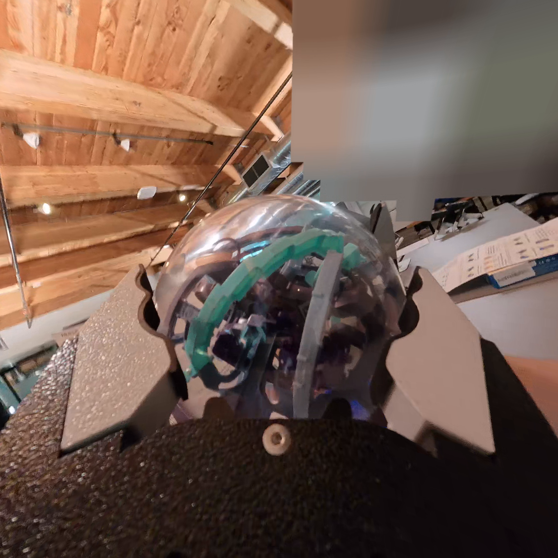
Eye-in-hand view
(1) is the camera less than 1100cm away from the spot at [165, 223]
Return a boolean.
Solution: true
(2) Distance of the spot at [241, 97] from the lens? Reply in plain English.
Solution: The depth is 336.2cm.
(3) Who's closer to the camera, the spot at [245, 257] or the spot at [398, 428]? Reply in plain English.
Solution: The closer one is the spot at [398, 428].
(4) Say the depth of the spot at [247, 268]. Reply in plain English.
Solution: Depth: 11.6cm.
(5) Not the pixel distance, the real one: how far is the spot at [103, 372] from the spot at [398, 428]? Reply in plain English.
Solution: Close to 8.5cm.
